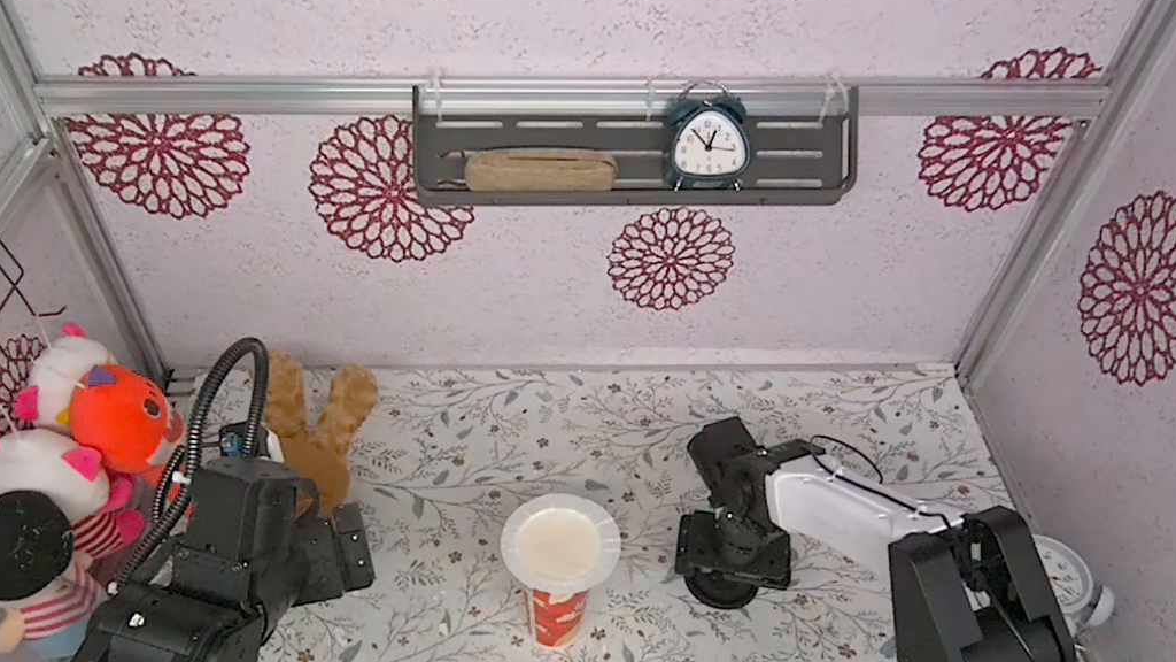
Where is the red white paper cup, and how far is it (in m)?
(557, 621), 0.899 m
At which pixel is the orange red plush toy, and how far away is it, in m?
(133, 424), 0.947 m
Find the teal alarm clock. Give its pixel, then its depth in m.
(708, 143), 0.914 m
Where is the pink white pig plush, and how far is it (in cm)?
(94, 501), 88.9 cm
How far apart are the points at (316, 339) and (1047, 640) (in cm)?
98.1
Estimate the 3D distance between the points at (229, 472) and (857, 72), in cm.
81.8
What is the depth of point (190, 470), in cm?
53.6
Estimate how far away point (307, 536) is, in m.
0.656
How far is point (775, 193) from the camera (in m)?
0.949
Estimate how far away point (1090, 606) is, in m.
0.945
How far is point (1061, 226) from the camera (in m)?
1.065
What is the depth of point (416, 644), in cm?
96.7
